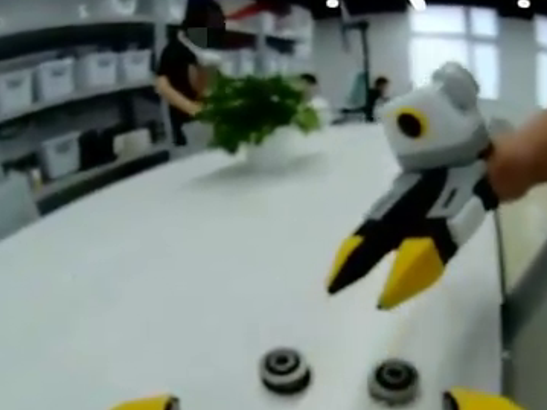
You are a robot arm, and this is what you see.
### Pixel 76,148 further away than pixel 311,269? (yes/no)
yes

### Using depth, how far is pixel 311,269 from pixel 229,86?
67.0 cm

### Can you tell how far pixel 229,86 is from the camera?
89.5 cm

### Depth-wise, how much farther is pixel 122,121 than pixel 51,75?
109.4 cm

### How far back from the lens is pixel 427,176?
24.2 cm

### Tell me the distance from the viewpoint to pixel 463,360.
22.8 cm

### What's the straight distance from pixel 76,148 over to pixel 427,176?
242.7 cm

